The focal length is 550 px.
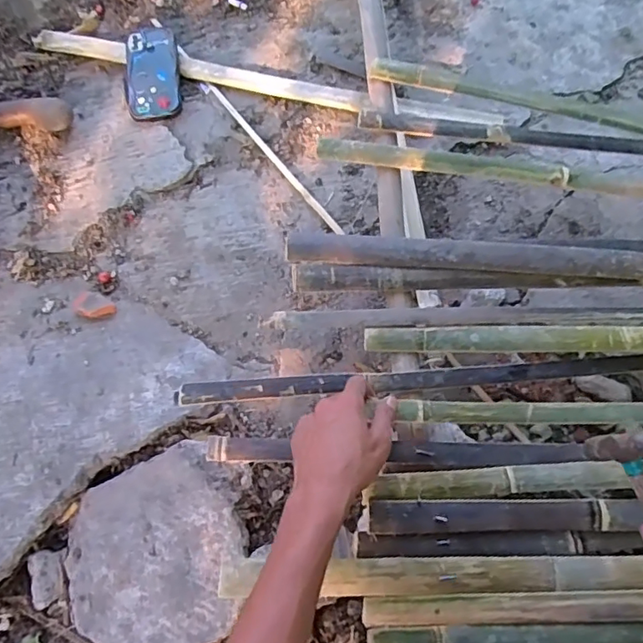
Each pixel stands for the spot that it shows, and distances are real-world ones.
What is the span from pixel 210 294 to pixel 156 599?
367 millimetres

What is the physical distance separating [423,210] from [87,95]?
582 millimetres

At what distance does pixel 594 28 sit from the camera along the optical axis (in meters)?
0.92

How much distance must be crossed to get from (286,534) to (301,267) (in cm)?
31.5

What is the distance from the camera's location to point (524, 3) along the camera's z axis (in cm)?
95.8

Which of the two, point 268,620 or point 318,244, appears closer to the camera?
point 268,620

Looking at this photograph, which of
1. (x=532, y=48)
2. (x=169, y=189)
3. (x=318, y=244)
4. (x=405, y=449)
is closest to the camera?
(x=405, y=449)

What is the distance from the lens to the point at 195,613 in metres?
0.56

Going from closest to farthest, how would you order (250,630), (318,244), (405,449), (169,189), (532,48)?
1. (250,630)
2. (405,449)
3. (318,244)
4. (169,189)
5. (532,48)

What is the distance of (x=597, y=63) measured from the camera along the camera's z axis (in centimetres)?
90.1

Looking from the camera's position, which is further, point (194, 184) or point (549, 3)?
point (549, 3)

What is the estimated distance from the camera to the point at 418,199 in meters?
0.80

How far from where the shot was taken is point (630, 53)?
0.91m

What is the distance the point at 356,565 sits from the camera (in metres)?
0.54

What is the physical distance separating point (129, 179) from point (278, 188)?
0.731 ft

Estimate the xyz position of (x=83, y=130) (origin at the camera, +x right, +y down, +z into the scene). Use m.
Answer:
(-0.377, -0.302, 0.852)

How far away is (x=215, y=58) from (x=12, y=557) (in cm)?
78.3

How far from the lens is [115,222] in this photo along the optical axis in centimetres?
78.6

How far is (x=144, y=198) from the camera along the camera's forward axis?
2.618 feet

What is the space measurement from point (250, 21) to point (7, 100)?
42.0 centimetres

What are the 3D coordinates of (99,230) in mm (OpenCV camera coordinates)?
(-320, -131, 780)

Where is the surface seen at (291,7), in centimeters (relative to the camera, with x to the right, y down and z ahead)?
(-5.3, -55.6, 95.6)
